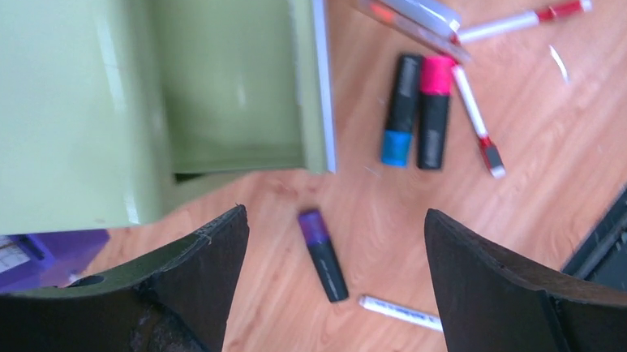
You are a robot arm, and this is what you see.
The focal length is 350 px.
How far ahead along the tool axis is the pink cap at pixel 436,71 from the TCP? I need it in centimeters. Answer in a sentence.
The approach-axis offset between the TCP and the pink cap at pixel 436,71 is 18.9 cm.
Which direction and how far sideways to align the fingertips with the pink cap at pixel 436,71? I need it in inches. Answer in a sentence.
Measured sideways from the fingers, the position of the pink cap at pixel 436,71 is 3.5 in to the right.
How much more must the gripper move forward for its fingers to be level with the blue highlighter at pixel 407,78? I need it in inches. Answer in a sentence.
The approach depth from the fingertips to the blue highlighter at pixel 407,78 is about 7.5 in.
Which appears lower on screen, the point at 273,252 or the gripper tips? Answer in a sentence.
The point at 273,252 is lower in the photo.
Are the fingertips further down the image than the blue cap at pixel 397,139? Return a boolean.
True.
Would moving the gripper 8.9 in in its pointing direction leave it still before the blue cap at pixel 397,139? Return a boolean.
false
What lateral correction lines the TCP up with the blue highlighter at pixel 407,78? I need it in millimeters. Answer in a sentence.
The left/right gap between the gripper fingers and the blue highlighter at pixel 407,78 measures 64 mm to the right.
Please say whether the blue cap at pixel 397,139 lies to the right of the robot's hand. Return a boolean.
true
